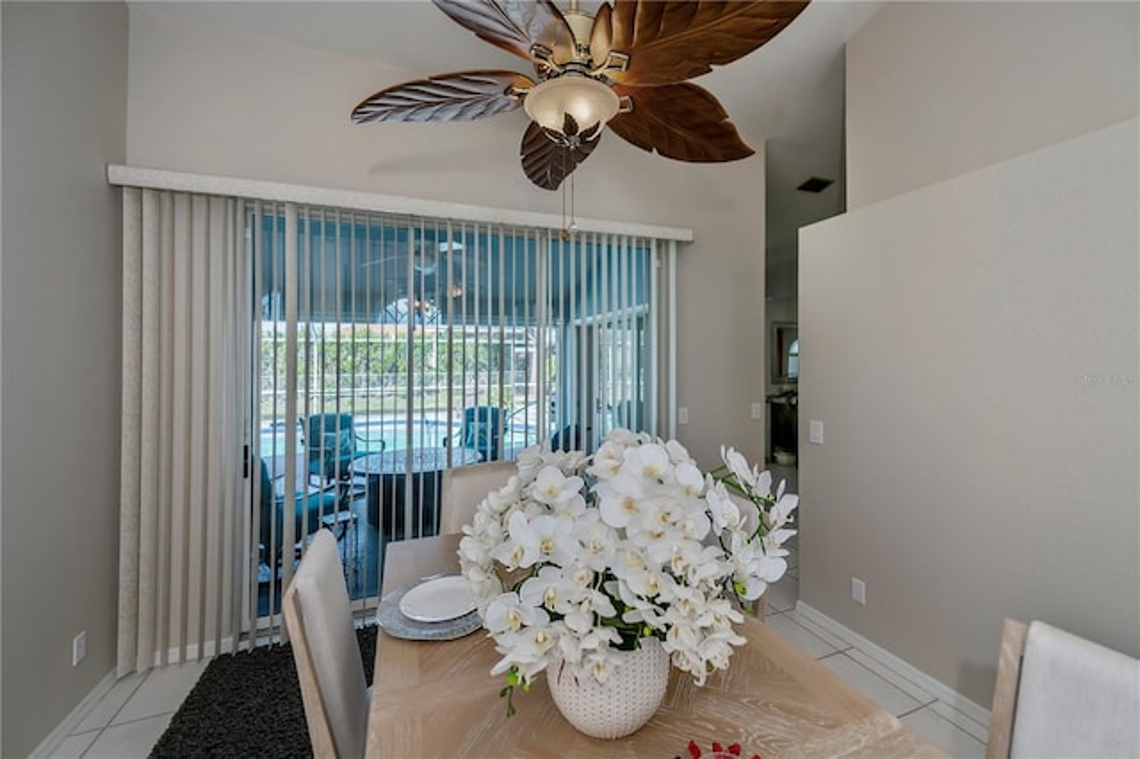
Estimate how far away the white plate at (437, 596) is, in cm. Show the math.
Endpoints: (398, 608), (475, 596)
Real size ≈ 22.3 cm
Size in pixels = √((475 - 398)² + (608 - 596)²) = 78 px
Focal length ≈ 490 px
Depth = focal length × real size / size in pixels = 490 × 22.3 / 78 = 140.1 cm
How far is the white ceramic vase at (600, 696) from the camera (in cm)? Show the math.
Endpoints: (550, 695), (671, 665)
Real size ≈ 22.0 cm
Size in pixels = √((671 - 550)² + (695 - 665)²) = 125 px
Depth = focal length × real size / size in pixels = 490 × 22.0 / 125 = 86.2 cm
